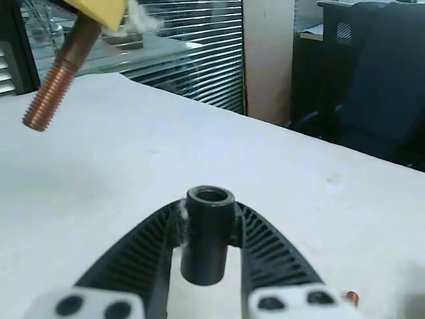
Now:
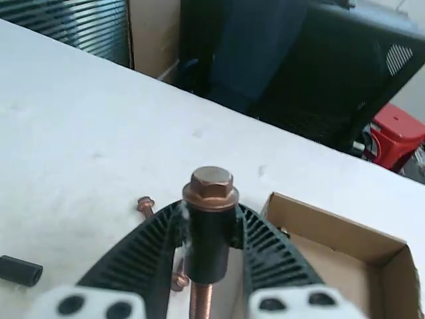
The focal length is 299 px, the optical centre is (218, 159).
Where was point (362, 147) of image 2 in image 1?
out of view
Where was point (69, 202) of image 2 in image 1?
hidden
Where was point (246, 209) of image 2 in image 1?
on the gripper
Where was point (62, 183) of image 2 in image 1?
hidden
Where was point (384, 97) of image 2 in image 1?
out of view
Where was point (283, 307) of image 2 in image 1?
on the gripper
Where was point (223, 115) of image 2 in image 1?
[360, 160]
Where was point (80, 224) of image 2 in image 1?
hidden
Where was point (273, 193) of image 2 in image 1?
out of view
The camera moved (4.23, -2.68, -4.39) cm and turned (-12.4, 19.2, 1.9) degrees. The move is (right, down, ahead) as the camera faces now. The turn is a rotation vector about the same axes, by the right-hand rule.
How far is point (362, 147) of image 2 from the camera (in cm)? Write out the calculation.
Same point in image 1: out of view, so can't triangulate
Estimated depth ≈ 75.9 cm
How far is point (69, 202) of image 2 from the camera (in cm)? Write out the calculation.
Same point in image 1: hidden, so can't triangulate
Estimated depth ≈ 32.5 cm
